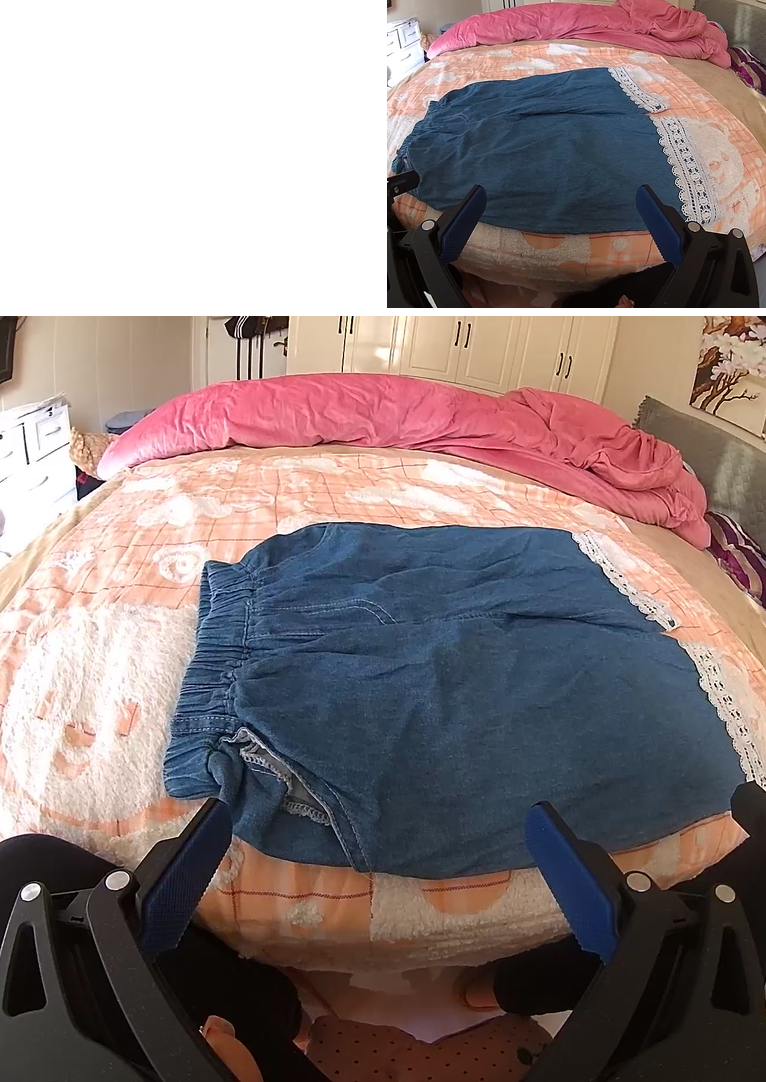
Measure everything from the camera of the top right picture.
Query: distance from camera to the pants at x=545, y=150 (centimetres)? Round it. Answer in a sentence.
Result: In this image, the depth of the pants at x=545, y=150 is roughly 25cm.
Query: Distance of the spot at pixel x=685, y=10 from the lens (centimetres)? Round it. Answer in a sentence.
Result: The spot at pixel x=685, y=10 has a depth from the camera of 64cm.
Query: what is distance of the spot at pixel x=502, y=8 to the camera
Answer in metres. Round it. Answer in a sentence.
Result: The camera sees the spot at pixel x=502, y=8 at a depth of 2.38m.
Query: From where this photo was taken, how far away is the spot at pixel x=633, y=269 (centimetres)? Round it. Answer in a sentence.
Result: The camera sees the spot at pixel x=633, y=269 at a depth of 18cm.
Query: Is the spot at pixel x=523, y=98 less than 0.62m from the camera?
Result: Yes.
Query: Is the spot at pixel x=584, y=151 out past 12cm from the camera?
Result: Yes.
